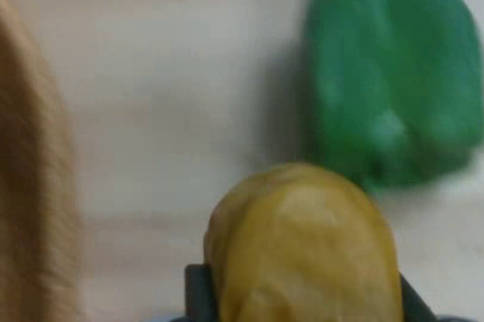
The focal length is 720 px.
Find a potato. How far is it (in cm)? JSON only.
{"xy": [304, 286], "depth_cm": 14.4}
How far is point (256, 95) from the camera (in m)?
0.346
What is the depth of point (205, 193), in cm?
33.3
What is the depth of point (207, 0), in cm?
36.3
